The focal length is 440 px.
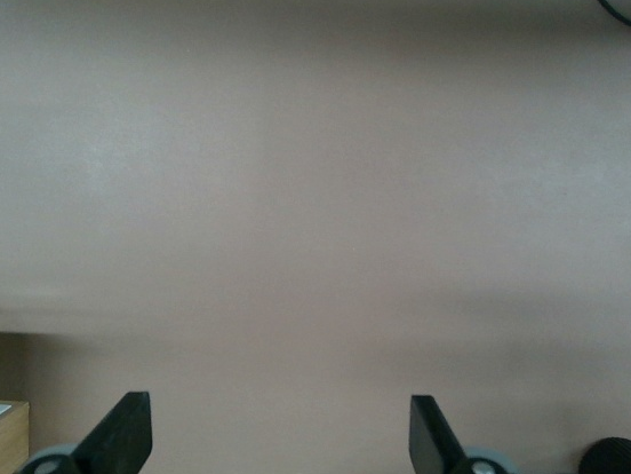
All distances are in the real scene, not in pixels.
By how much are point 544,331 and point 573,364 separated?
2.26 inches

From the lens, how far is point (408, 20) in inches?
20.60

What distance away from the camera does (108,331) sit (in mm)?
541

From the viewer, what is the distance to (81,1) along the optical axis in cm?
52.1

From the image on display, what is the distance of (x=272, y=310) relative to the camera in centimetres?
54.1

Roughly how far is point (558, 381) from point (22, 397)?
0.675 meters

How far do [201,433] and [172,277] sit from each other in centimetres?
20.0

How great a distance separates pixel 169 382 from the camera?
1.791ft

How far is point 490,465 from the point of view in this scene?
104mm

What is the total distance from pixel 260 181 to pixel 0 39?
0.351 metres

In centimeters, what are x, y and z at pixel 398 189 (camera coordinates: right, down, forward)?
(10.0, -5.7, 53.5)

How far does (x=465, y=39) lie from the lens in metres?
0.525

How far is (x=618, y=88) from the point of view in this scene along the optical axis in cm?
53.0

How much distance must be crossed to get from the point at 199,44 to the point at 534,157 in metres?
0.423

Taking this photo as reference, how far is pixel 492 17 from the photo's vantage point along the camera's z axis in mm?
524

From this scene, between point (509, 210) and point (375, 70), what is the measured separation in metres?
0.233

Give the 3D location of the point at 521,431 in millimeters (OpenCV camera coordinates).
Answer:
(261, 246, 553)

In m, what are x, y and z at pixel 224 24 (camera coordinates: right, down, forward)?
(-0.107, -0.250, 0.522)
